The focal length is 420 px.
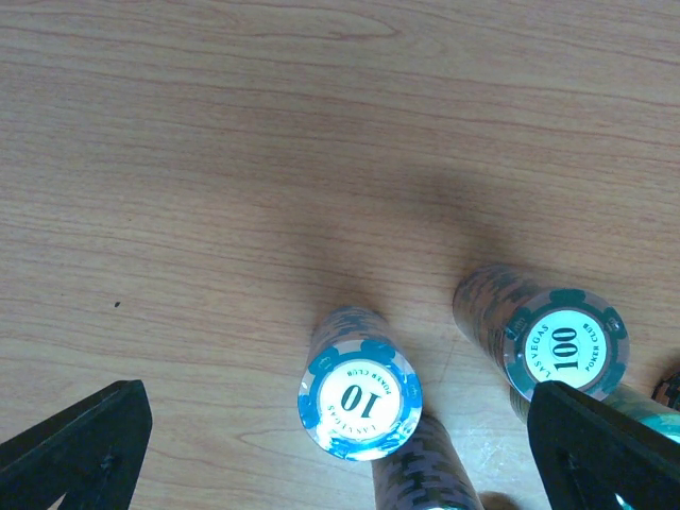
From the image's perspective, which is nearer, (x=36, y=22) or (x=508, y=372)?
(x=508, y=372)

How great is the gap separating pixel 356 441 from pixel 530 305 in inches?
2.76

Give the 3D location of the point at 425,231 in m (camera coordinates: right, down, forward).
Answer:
(0.042, -0.012, 0.196)

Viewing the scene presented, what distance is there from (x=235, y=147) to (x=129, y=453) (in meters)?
0.143

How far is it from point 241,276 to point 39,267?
9.9cm

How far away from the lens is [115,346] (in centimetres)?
20.2

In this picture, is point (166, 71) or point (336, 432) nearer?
point (336, 432)

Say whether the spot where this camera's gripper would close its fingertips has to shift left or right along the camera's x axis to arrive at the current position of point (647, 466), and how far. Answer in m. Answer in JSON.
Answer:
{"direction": "right", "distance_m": 0.045}

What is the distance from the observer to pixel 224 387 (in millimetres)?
202

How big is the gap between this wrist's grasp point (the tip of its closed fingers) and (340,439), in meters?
0.044

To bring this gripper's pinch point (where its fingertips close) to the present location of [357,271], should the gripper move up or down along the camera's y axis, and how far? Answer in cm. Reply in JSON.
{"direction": "up", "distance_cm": 2.8}

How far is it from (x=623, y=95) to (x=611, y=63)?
1.6 cm

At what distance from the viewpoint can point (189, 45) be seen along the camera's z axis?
19.3 centimetres

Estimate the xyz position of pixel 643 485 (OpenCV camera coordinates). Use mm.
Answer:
(46, 34, 61)

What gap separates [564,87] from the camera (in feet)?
0.626

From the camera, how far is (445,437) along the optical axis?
187mm

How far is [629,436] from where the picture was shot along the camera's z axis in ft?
0.215

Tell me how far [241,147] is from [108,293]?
0.314 feet

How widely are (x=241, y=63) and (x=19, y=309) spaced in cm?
16.1

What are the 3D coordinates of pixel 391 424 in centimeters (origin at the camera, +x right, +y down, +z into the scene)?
(1.8, 5.3, 13.2)

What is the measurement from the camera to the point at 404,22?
190 mm

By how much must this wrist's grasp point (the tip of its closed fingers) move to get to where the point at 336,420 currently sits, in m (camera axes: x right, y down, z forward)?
(-0.001, 0.018, 0.037)

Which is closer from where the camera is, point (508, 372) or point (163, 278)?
point (508, 372)

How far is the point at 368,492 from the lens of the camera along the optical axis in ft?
0.669

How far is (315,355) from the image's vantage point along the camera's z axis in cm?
13.3
